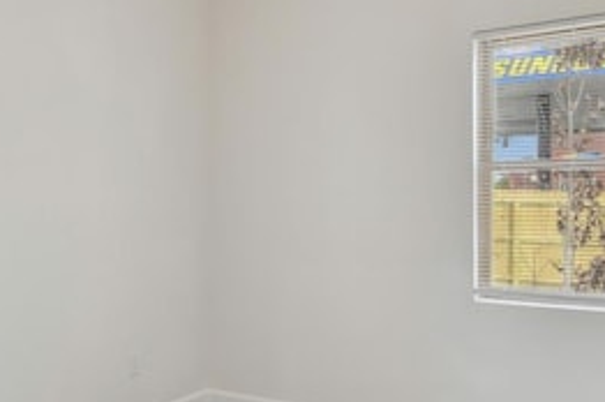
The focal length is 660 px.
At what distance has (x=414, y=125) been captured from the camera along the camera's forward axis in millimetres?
3704

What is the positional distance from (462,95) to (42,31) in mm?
2155

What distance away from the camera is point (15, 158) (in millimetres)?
2899

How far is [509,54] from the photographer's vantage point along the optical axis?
3585 mm

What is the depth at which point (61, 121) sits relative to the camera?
3.16 metres

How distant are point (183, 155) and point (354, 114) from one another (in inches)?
42.5

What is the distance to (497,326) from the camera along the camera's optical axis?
3492 millimetres

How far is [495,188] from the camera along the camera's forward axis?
11.8 ft

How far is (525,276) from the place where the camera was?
352 cm

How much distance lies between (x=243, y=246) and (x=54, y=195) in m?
1.41

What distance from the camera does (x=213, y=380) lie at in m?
4.24

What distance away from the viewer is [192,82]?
13.7 feet

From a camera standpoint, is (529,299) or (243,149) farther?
(243,149)

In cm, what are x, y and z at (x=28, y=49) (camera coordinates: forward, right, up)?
(299, -130, 71)

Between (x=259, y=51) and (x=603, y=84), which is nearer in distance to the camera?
(x=603, y=84)

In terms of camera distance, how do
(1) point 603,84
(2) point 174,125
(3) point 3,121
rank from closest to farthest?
(3) point 3,121, (1) point 603,84, (2) point 174,125

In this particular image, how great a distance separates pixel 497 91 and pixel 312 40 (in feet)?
3.61

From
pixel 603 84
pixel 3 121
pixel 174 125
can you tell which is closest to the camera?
pixel 3 121

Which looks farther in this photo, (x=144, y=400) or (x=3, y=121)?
(x=144, y=400)

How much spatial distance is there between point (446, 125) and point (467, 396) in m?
1.42

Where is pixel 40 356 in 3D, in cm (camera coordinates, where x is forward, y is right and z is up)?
(299, -127, -76)

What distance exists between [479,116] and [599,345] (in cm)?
125

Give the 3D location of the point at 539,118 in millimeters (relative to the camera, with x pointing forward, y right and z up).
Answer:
(3514, 1149, 399)
